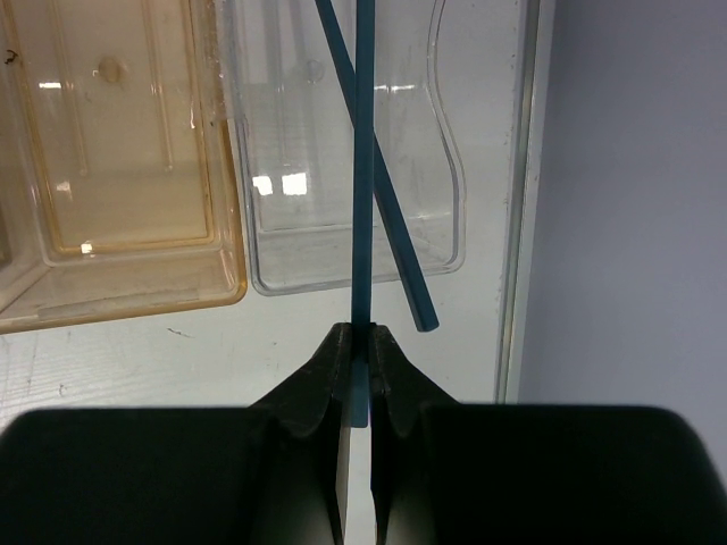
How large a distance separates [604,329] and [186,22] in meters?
0.263

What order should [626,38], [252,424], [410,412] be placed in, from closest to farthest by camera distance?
[252,424] < [410,412] < [626,38]

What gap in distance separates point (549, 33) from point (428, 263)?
0.145 m

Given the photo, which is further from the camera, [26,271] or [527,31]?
[527,31]

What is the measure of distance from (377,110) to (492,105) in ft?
0.209

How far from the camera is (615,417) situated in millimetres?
34

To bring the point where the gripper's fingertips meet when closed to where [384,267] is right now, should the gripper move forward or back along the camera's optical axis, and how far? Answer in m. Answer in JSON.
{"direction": "forward", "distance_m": 0.087}

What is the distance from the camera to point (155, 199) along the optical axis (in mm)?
189

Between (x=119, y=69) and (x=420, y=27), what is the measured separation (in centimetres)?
13.1

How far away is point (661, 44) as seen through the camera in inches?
8.30

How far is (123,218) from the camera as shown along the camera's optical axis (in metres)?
0.187

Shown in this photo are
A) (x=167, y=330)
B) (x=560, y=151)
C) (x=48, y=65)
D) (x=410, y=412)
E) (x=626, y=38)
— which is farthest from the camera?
(x=560, y=151)

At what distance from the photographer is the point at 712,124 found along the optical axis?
0.194 meters

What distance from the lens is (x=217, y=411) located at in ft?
0.122

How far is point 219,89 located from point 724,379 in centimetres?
25.7

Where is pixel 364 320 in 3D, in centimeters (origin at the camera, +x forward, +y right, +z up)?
(13.7, 0.1, -1.5)

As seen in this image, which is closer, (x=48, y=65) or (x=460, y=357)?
(x=48, y=65)

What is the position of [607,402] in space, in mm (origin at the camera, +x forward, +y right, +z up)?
(263, 147, -78)

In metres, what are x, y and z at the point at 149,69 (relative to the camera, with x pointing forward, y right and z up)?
(0.176, -0.084, 0.080)

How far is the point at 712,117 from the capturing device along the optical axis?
194 millimetres

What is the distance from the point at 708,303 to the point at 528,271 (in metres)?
0.092

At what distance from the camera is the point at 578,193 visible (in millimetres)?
264

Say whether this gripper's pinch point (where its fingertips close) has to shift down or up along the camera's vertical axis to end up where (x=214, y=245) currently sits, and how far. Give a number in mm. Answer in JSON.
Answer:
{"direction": "up", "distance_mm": 32}

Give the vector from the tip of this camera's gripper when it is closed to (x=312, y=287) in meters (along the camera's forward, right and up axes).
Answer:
(0.075, -0.023, 0.012)

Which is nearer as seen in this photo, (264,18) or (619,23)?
(264,18)

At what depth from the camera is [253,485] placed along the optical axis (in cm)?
4.1

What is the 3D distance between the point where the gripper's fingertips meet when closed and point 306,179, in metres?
0.090
